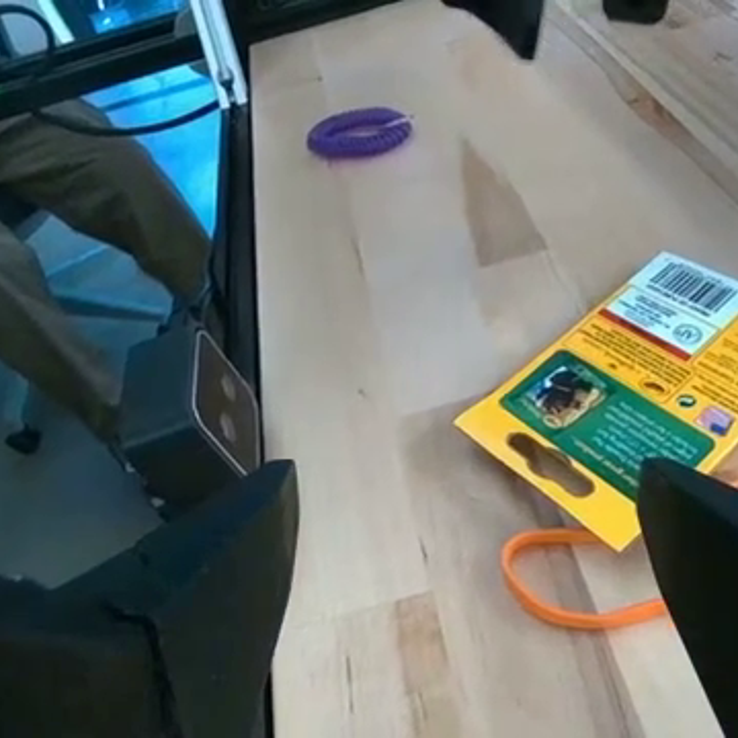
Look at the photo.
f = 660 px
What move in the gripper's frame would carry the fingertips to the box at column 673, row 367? 76 millimeters right, 24 millimeters down and 116 millimeters forward
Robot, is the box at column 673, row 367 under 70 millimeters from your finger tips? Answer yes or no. No
